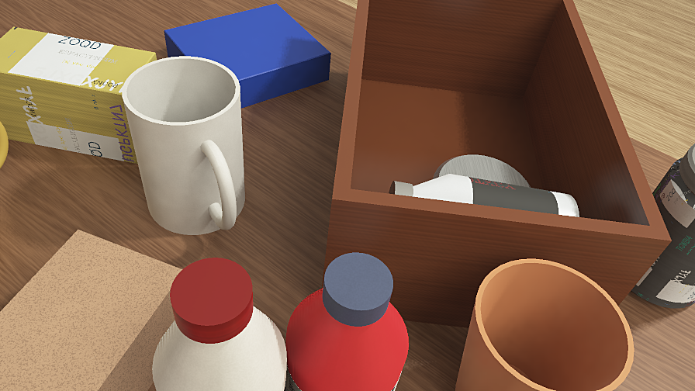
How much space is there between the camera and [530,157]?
551 mm

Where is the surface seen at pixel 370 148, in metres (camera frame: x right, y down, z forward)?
(0.022, -0.044, 0.537)

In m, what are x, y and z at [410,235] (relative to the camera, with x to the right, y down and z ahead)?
(0.039, 0.024, 0.346)

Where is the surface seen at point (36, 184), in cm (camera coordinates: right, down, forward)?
(-25.8, -0.9, 47.0)

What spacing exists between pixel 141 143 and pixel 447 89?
13.55 inches

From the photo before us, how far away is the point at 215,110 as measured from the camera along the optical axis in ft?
1.48

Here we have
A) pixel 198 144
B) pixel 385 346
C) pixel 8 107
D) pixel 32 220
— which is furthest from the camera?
pixel 8 107

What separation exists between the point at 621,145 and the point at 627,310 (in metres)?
0.14

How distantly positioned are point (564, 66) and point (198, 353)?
42.1cm

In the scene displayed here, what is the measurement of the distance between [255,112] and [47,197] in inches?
7.92

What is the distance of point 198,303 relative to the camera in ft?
0.68

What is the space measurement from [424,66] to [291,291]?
0.970ft

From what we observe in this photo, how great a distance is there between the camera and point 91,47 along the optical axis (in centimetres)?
47.9

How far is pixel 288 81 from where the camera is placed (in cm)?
57.5

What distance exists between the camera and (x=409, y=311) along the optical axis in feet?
1.33

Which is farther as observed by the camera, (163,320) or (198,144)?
(198,144)

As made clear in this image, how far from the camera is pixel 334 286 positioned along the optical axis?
241 mm

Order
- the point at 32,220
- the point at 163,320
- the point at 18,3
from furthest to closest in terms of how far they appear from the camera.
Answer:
the point at 18,3
the point at 32,220
the point at 163,320

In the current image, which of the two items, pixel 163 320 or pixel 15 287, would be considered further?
pixel 15 287

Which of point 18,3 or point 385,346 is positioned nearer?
point 385,346

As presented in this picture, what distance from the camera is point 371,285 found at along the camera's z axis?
0.24m

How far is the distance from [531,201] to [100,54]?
14.35 inches

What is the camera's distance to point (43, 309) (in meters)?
0.33
